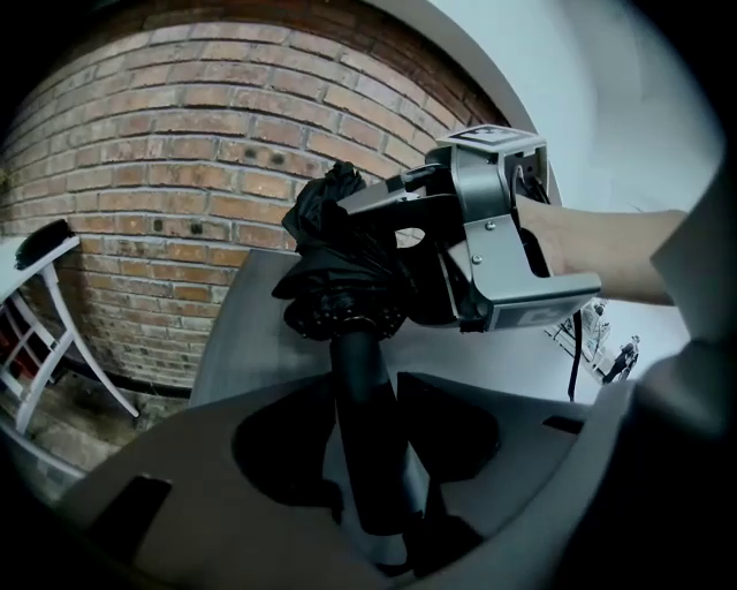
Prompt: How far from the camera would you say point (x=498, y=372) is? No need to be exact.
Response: about 0.29 m

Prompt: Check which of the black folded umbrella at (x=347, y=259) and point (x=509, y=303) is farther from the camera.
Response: the black folded umbrella at (x=347, y=259)

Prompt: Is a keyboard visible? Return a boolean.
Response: false

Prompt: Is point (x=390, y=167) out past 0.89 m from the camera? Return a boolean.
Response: false

